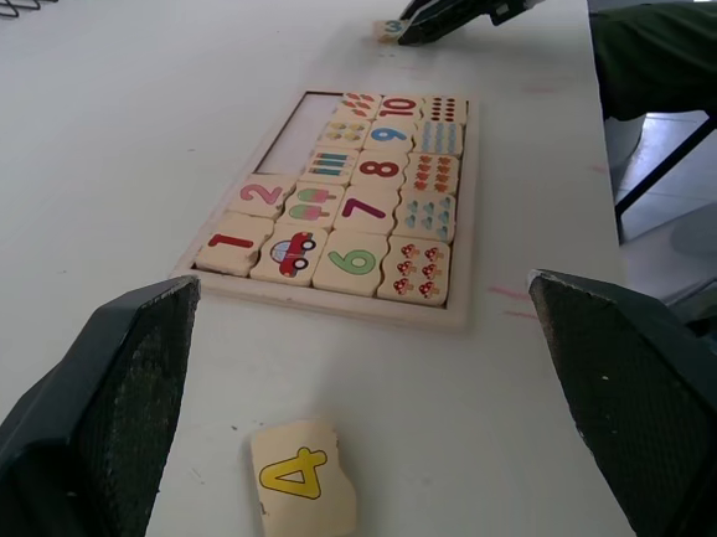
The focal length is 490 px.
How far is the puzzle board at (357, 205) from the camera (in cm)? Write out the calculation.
Actual size ≈ 12.9 cm
Edges: (225, 194), (474, 215)
Size in pixels = √((474 − 225)² + (215 − 194)²) = 250 px
Depth = focal length × actual size ÷ size in pixels = 490 × 12.9 ÷ 250 = 25.3 cm
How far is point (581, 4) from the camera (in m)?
0.461
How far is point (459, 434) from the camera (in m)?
0.160
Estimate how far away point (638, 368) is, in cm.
7.0
